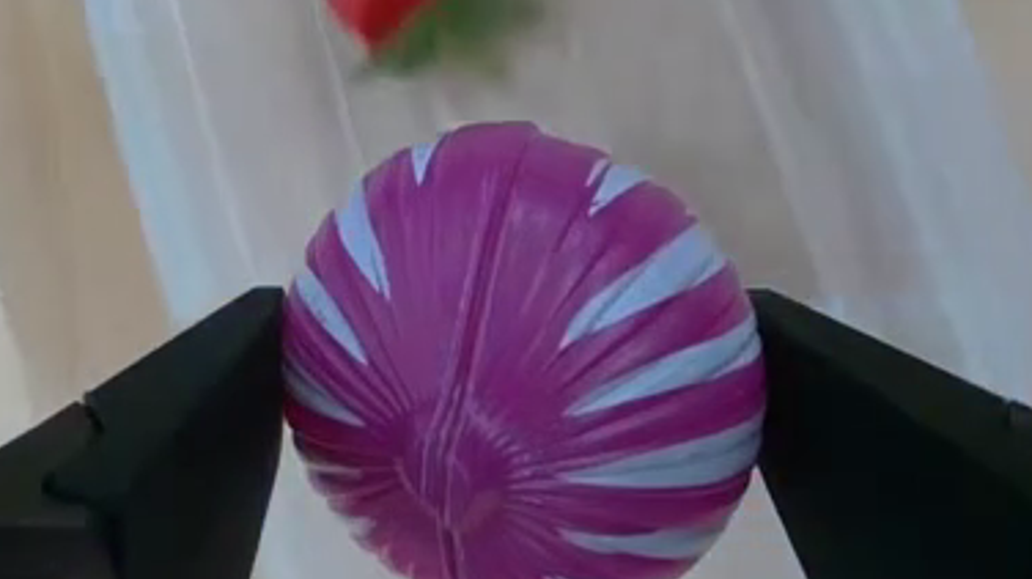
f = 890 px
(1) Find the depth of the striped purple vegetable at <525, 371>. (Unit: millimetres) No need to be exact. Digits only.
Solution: 83
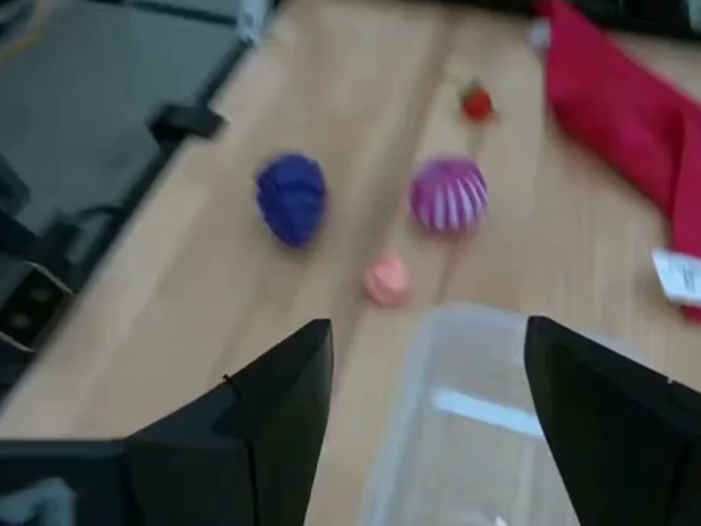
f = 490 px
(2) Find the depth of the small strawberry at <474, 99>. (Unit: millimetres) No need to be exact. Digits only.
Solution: 405
